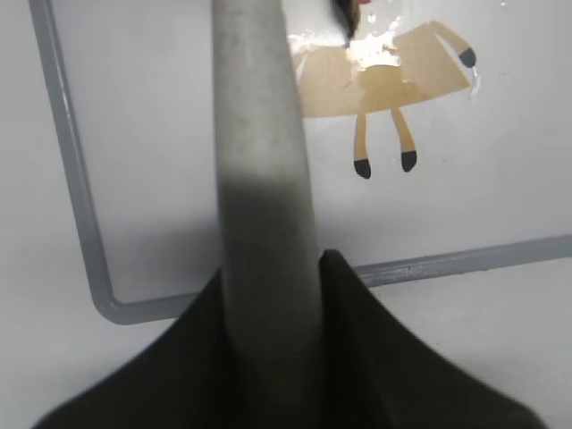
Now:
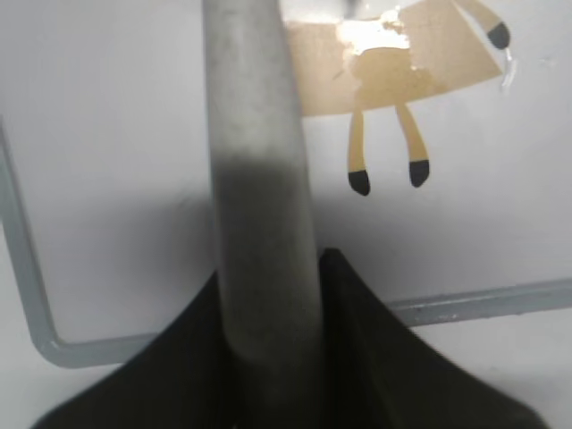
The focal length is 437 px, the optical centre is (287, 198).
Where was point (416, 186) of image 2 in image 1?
[406, 171]
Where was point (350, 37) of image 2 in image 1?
[356, 57]
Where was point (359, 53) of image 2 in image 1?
[363, 69]
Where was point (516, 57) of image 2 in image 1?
[480, 73]
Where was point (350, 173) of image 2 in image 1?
[355, 161]
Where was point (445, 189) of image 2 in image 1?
[429, 174]
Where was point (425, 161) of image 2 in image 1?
[414, 152]
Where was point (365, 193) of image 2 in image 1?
[367, 177]
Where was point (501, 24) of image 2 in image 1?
[469, 49]
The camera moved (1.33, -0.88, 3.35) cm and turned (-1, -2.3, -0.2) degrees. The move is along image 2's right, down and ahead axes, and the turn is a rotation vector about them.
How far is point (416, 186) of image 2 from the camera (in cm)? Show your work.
Match in image 1: (406, 171)
Lens distortion: small
Without the rotation = (406, 171) rotated by (1, 2.3, 0.2) degrees = (425, 163)
Shift in y = 163 - 186 = -23 px
Pixels from centre = 163 - 198 = -35 px
Depth = (focal length × move down - pixels from centre × move ahead) / shift = (437 × (-0.88) - (-35) × 3.35) / (-23) = (-384.56 - (-117.25)) / (-23) = -267.31 / (-23) = 11.6 cm
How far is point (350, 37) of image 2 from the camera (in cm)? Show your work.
Match in image 1: (356, 57)
Lens distortion: small
Without the rotation = (356, 57) rotated by (1, 2.3, 0.2) degrees = (375, 48)
Shift in x = 375 - 350 = 25 px
Pixels from centre = 375 - 287 = 88 px
Depth = (focal length × move right - pixels from centre × move ahead) / shift = (437 × 1.33 - 88 × 3.35) / 25 = (581.21 - 294.8) / 25 = 286.41 / 25 = 11.5 cm
